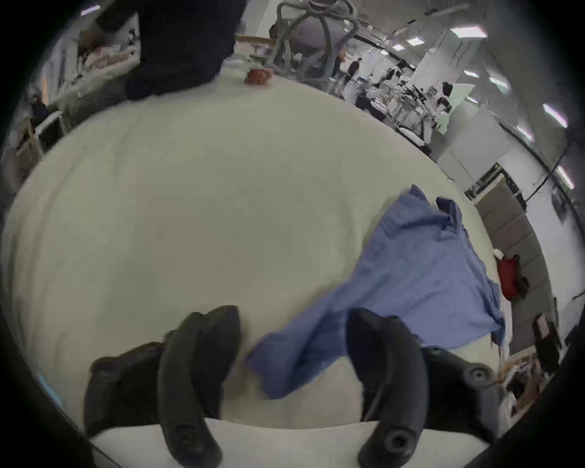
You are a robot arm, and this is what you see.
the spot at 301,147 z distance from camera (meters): 0.263
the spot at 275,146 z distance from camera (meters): 0.243
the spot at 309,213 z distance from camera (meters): 0.193
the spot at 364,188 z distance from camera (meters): 0.257
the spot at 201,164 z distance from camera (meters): 0.182
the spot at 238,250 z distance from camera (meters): 0.147
